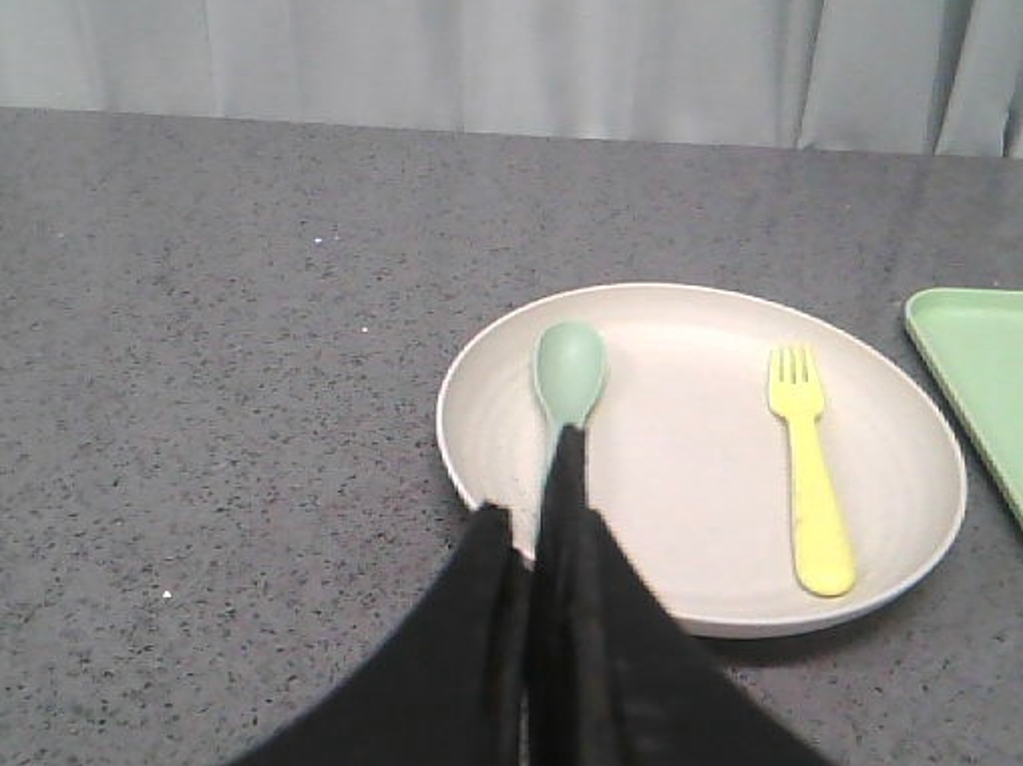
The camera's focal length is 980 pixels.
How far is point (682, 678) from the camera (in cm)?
8.1
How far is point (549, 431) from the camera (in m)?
0.447
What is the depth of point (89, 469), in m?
0.420
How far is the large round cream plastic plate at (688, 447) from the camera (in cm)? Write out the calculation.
True span ~ 21.6 cm
Edge pixels: (472, 344), (937, 560)
Span in the image = sqrt((937 - 472)**2 + (560 - 344)**2) = 513 px
Distance from the camera = focal length * true span / span in the image = 980 * 21.6 / 513 = 41.3 cm
